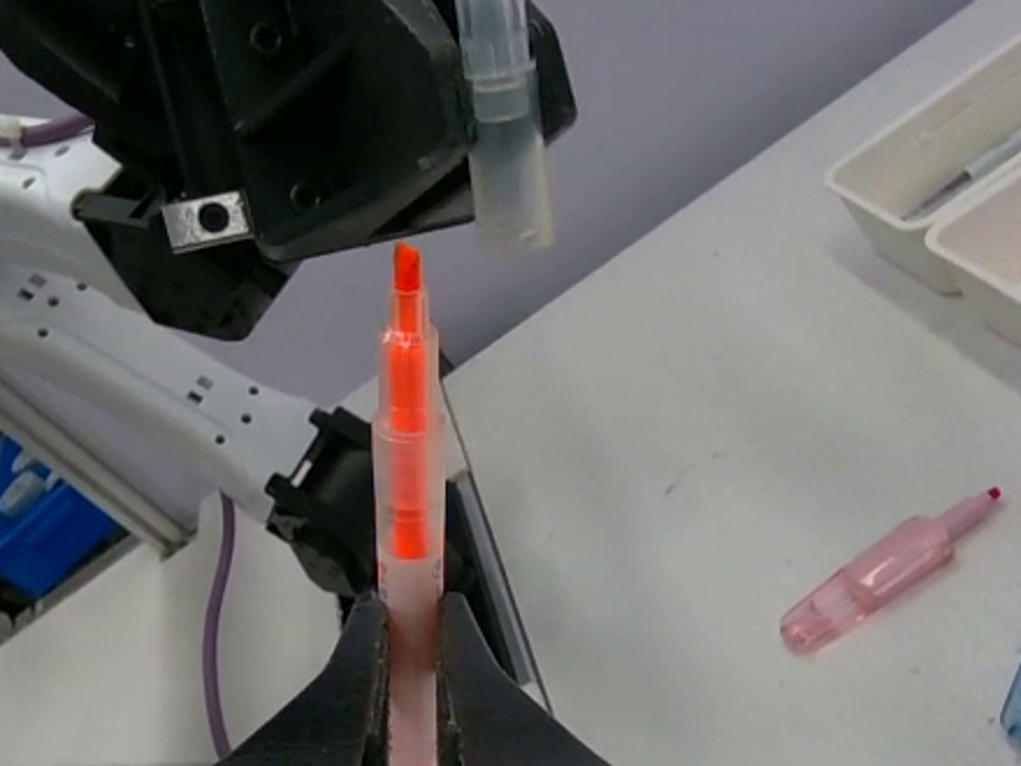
Does the pink marker at (887,581) stretch wider than 4.5 centimeters?
[1] Yes [2] No
2
Tell me how long the pink marker at (887,581) is, end to end.
[1] 33.0 centimeters [2] 11.6 centimeters [3] 16.4 centimeters [4] 23.3 centimeters
2
The pink marker at (887,581) or the uncapped orange marker at (400,460): which one is farther away from the camera?
[1] the uncapped orange marker [2] the pink marker
2
